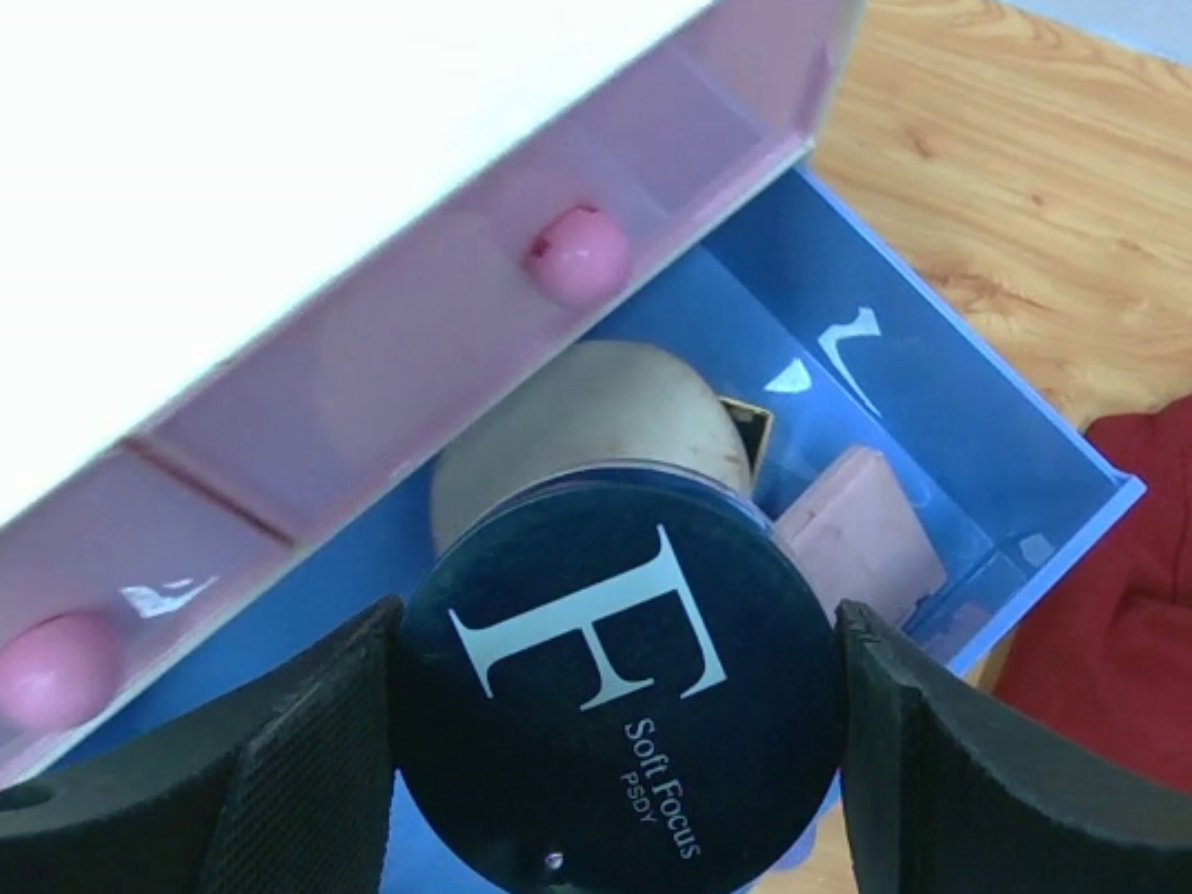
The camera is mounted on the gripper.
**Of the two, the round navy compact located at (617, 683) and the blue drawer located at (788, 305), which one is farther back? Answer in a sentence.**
Of the round navy compact located at (617, 683) and the blue drawer located at (788, 305), the one sitting further away is the blue drawer.

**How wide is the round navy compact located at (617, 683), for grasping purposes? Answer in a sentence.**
A gripper closing on the round navy compact located at (617, 683) needs an opening of about 6.1 cm.

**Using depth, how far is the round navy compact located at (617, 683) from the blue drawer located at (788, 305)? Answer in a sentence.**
A straight line from the round navy compact located at (617, 683) to the blue drawer located at (788, 305) would be 18.5 cm long.

